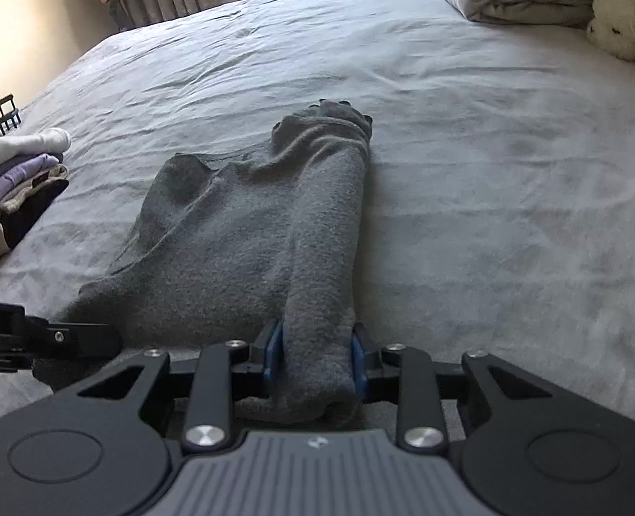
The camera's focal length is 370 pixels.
### The surface at <488, 150> is how far from the camera? I need it in metres. Roughly is fine. Number only.
0.25

### hey which is further back, the surface at <452, 315> or the grey bedsheet at <512, 206>
grey bedsheet at <512, 206>

### Which is farther out, the surface at <378, 208> or the surface at <257, 125>?
surface at <257, 125>

